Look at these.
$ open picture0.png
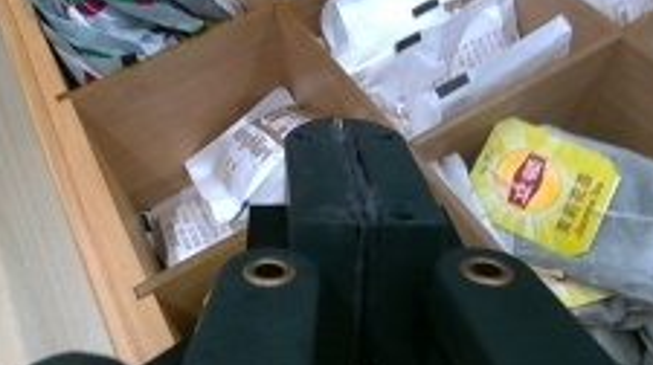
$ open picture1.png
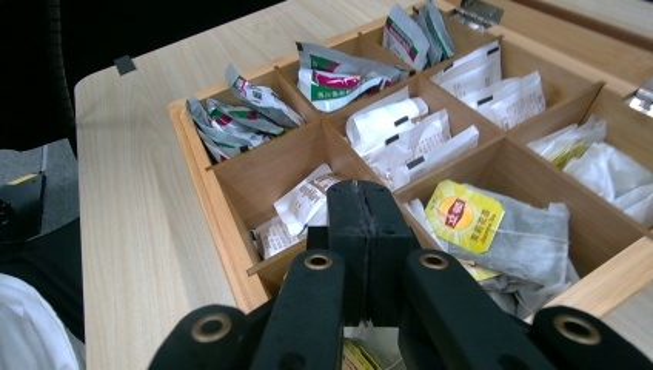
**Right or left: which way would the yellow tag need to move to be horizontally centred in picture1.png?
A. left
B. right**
A.

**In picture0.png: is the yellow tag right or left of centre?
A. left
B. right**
B.

